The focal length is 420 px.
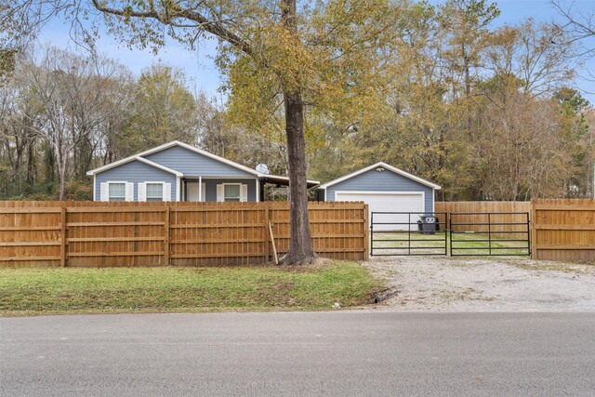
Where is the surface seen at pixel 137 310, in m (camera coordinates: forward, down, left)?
(6.87, 1.81, 2.60)

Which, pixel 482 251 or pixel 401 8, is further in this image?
pixel 401 8

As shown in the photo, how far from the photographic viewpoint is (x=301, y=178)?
10.8 meters

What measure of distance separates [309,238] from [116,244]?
5.09m

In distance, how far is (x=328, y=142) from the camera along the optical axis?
3089 centimetres

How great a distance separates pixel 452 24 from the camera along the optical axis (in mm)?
28359

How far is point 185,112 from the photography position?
3628 centimetres

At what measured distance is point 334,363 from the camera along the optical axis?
4332 mm

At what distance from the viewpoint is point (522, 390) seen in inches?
144

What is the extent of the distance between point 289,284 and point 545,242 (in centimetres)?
784

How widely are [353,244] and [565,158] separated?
1858 centimetres

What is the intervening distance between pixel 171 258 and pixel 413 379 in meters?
8.61

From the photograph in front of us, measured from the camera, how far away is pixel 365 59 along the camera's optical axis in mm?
10305

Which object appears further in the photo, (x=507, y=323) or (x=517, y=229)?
(x=517, y=229)

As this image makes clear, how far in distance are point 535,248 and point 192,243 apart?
373 inches

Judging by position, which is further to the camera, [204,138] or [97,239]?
[204,138]

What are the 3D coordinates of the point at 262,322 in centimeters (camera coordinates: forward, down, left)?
(605, 177, 50)

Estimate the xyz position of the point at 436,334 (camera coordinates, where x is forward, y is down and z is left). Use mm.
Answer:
(5398, 1729, -1770)

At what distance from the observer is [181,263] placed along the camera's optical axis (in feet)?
37.1

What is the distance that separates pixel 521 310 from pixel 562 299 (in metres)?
1.22

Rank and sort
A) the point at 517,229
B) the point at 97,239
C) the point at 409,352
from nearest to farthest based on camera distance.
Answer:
the point at 409,352
the point at 97,239
the point at 517,229

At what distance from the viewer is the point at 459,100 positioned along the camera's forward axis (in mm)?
27938

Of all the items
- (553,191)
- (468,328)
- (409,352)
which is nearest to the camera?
(409,352)
